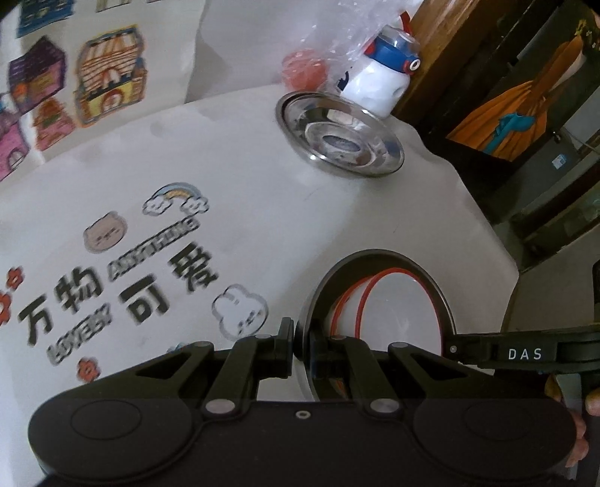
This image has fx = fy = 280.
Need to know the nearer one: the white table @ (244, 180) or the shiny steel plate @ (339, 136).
The white table

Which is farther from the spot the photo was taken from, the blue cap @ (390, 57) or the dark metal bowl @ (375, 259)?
The blue cap

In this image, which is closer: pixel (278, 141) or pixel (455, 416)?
Pixel (455, 416)

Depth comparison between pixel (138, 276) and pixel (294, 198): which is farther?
Pixel (294, 198)

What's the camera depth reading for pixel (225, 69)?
Approximately 296 mm

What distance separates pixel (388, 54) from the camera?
Approximately 309 mm

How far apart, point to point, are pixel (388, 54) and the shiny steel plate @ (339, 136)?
Approximately 155 mm

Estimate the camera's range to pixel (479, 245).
Approximately 367 mm

